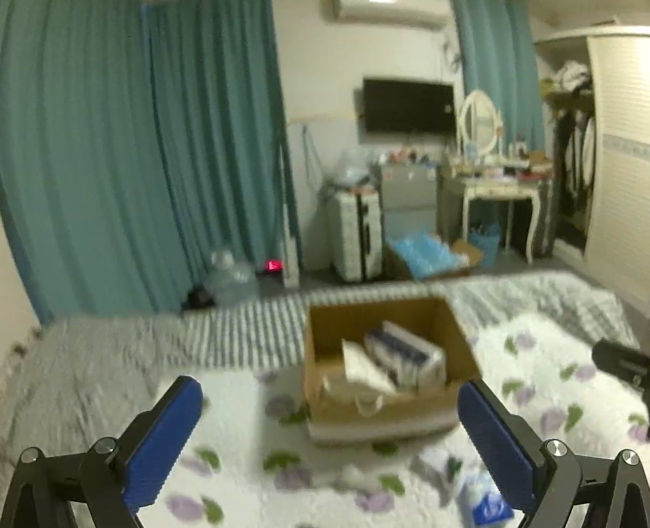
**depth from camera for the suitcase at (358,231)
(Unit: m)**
1.957 metres

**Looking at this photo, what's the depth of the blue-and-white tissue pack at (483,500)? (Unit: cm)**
23.9 centimetres

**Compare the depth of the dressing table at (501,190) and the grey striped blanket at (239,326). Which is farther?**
The dressing table

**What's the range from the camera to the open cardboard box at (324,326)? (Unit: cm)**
48.9 centimetres

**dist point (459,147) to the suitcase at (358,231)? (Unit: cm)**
112.0 centimetres

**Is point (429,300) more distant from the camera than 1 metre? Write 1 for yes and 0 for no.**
0

